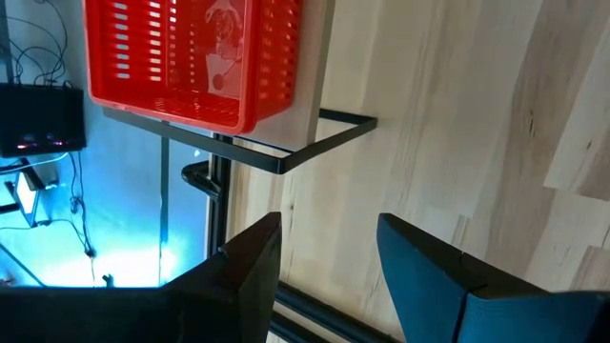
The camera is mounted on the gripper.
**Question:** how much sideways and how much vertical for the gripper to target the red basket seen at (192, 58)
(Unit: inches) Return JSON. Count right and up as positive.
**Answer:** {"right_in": -4.1, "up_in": 2.3}

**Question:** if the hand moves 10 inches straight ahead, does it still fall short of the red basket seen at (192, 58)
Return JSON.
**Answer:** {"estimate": false}

